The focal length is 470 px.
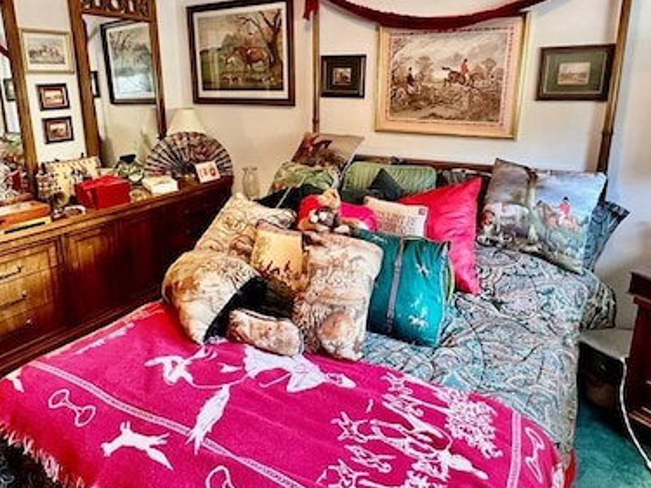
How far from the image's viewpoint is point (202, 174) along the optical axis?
319 centimetres

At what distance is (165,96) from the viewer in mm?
3407

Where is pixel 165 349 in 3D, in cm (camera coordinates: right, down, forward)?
(-50, 32, 148)

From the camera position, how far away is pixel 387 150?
2.86 metres

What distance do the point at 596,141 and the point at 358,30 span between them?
1.43 metres

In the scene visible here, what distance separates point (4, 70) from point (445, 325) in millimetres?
2567

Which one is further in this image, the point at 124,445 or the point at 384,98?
the point at 384,98

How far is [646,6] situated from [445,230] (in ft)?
4.35

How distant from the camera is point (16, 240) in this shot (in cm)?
211

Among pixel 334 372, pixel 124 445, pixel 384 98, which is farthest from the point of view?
pixel 384 98

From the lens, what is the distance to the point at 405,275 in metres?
1.67

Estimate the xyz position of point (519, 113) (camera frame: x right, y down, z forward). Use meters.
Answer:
(1.00, -0.69, 2.42)

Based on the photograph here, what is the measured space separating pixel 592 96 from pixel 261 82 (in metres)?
2.01

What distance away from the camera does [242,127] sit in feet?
11.1

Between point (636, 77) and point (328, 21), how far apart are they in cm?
166

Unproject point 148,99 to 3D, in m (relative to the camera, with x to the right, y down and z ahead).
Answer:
(-1.31, -1.07, 3.28)

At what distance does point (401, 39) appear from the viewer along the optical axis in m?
2.60

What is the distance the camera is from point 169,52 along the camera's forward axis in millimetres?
3372

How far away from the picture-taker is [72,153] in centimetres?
280

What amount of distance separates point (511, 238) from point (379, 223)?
0.65 metres

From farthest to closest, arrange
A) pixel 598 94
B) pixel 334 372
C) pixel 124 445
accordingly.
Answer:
pixel 598 94
pixel 334 372
pixel 124 445

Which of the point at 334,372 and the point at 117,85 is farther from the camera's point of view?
the point at 117,85

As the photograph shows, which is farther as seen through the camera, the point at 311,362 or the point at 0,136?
the point at 0,136
